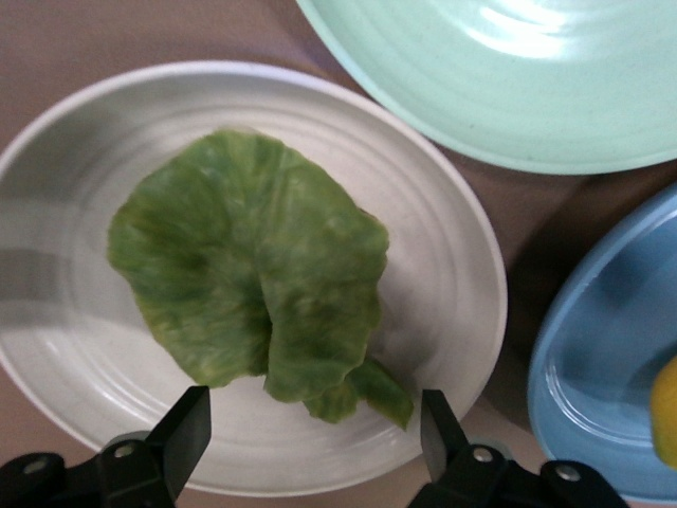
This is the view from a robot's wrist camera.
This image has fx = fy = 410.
In a copy of this image mirrored left-to-right, is the dark green wrinkly lettuce leaf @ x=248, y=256 to the right or left of the lemon?
A) right
B) left
Answer:
A)
Moving your eyes upward from the bottom of the picture, which do you hit first: the lemon or the dark green wrinkly lettuce leaf?
A) the lemon
B) the dark green wrinkly lettuce leaf
Answer:
A)
If the arms must not cross, with one working from the image's left and the other from its right, which object goes to the right arm, the lemon or the dark green wrinkly lettuce leaf?
A) the lemon
B) the dark green wrinkly lettuce leaf
Answer:
A)
Reading the photo right to left like a line of Arabic text, do you come to the blue plate @ x=607, y=338 before or after the photo's centre?
A) before
B) after
Answer:
A)
